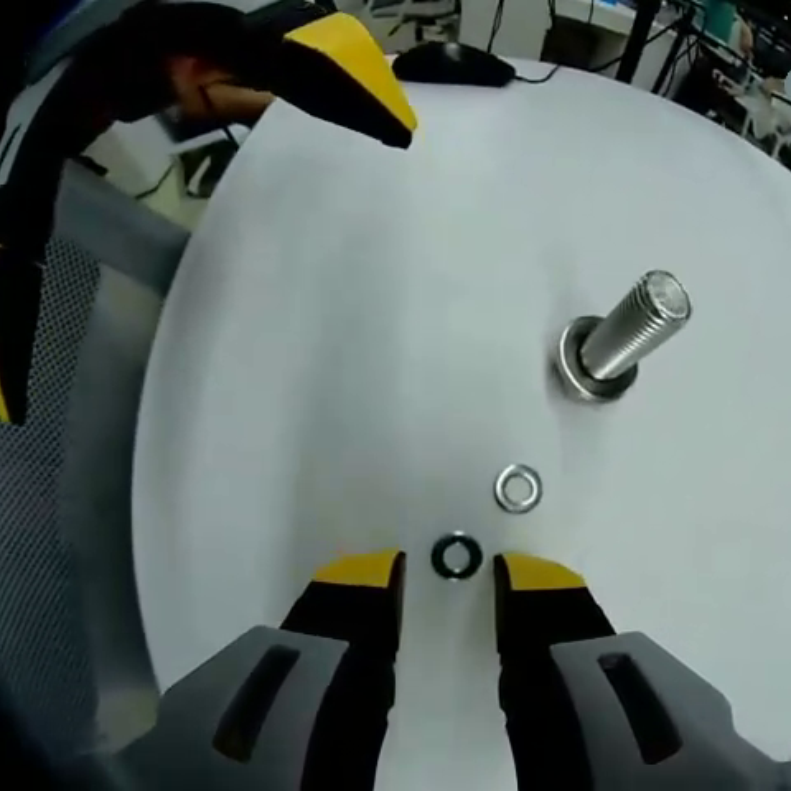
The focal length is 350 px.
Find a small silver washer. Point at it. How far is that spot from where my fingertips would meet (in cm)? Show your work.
Where the fingertips would meet: at (443, 563), depth ≈ 12.5 cm
Small silver washer: at (518, 477), depth ≈ 13.3 cm
Ahead = object depth - fingertip depth = 13.3 - 12.5 = 0.8 cm
Right of the fingertips ≈ 2.9 cm
Down from the fingertips ≈ -3.3 cm
Distance = sqrt(ahead^2 + right^2 + down^2) = sqrt(0.8^2 + 2.9^2 + (-3.3)^2) = 4.5 cm
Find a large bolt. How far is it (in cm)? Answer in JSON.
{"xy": [599, 350], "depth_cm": 11.3}
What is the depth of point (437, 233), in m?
0.16
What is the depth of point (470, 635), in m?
0.12
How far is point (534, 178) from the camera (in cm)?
17.4
